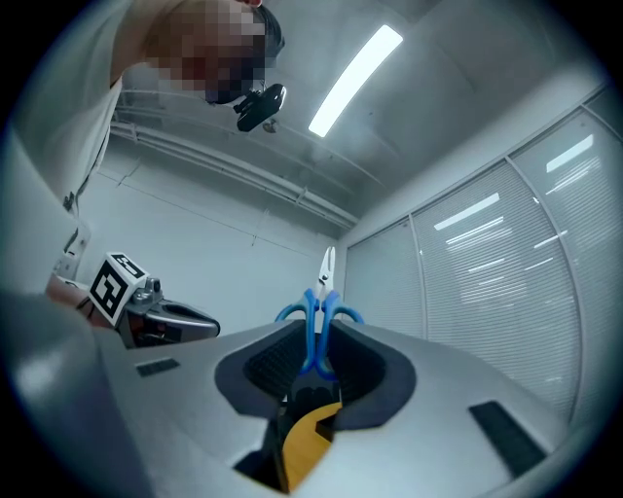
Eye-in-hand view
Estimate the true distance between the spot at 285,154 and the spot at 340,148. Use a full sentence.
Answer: The distance of the spot at 285,154 from the spot at 340,148 is about 0.82 meters.
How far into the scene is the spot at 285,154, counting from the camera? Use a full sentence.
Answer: Along the camera's viewing axis, the spot at 285,154 is 1.96 meters out.
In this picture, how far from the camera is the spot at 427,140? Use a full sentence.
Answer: The camera's distance to the spot at 427,140 comes out to 1.23 meters.
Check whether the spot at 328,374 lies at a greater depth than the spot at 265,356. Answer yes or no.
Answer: Yes
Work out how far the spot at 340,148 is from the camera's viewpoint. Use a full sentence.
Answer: The z-distance from the camera to the spot at 340,148 is 1.94 meters.
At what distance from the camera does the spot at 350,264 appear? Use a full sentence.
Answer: Measured from the camera, the spot at 350,264 is 2.01 meters away.
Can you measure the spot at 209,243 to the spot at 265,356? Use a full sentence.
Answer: The estimated distance from the spot at 265,356 to the spot at 209,243 is 2.00 meters.
